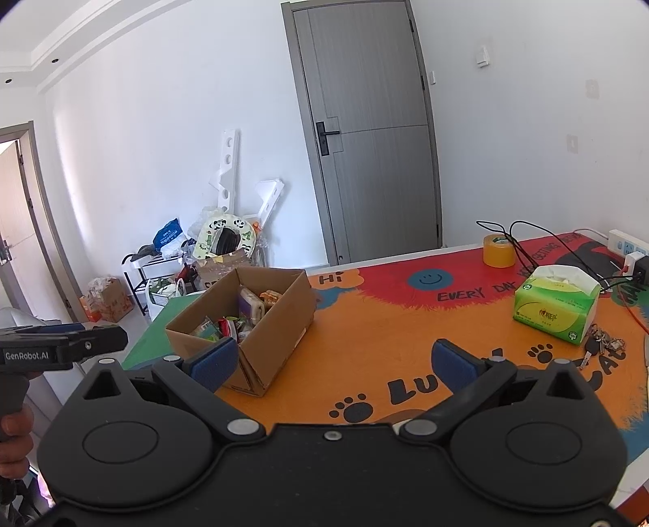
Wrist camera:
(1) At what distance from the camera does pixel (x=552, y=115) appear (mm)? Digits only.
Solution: 700
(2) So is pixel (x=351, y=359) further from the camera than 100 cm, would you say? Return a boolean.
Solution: false
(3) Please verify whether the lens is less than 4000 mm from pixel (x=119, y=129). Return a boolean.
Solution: true
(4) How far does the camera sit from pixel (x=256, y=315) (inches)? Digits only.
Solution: 18.3
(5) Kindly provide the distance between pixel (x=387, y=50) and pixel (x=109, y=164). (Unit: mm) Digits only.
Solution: 2275
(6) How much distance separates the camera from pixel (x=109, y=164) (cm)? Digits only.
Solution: 185.5
